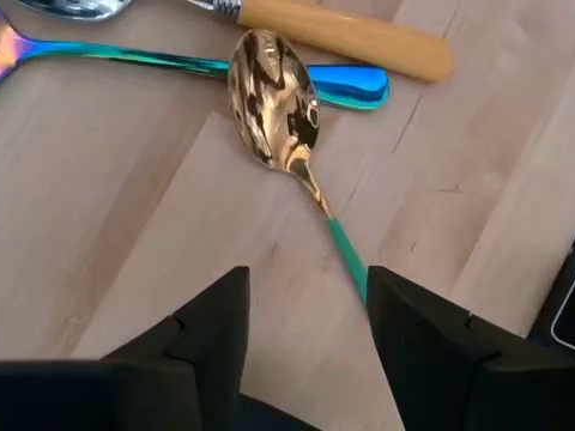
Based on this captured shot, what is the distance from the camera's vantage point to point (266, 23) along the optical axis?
5.81 inches

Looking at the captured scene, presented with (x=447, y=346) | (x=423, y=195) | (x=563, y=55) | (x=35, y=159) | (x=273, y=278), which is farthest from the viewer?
(x=563, y=55)

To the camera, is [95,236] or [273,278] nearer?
[95,236]

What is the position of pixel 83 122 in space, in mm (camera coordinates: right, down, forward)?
(-73, -33, 136)

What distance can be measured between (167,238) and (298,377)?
84 mm

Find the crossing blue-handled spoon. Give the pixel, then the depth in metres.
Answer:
(350, 82), 0.163 metres

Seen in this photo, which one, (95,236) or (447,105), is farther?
(447,105)

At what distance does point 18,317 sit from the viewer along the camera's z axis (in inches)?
5.28

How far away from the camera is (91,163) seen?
0.453 feet

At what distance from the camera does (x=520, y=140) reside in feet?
0.657

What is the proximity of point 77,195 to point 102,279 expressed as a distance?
3.2 cm

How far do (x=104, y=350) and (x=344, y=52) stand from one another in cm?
15.2

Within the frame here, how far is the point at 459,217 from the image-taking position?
0.192 metres

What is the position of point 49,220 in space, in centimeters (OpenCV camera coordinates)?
(-8.5, 0.2, 13.5)

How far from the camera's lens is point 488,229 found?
0.198 meters

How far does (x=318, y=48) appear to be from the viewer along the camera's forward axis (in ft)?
0.529

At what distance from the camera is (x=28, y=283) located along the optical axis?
0.134m
